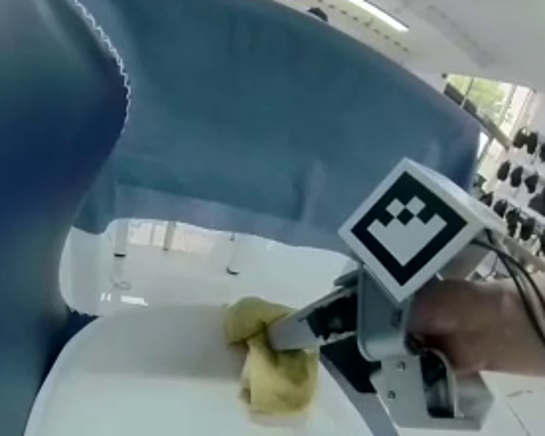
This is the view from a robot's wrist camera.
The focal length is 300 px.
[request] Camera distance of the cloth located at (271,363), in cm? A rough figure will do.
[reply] 25 centimetres
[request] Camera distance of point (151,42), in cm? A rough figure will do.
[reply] 31 centimetres
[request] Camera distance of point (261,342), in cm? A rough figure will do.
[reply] 26 centimetres
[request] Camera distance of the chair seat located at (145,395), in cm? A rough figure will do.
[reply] 19 centimetres
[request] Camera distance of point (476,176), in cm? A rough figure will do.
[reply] 49 centimetres
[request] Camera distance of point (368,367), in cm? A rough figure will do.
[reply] 21 centimetres
